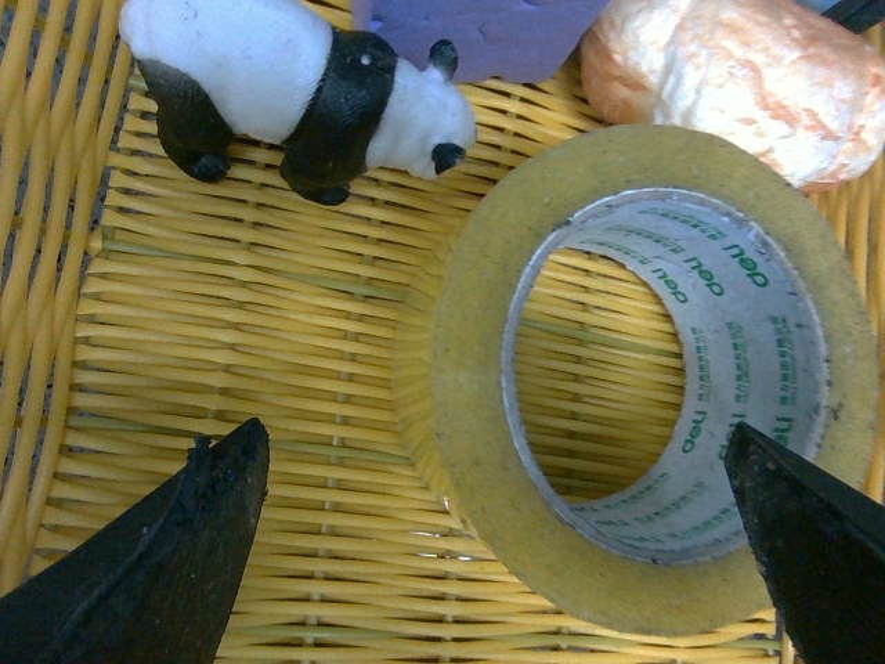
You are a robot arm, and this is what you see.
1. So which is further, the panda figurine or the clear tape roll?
I think the clear tape roll.
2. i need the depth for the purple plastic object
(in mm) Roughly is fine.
The purple plastic object sits about 142 millimetres away.
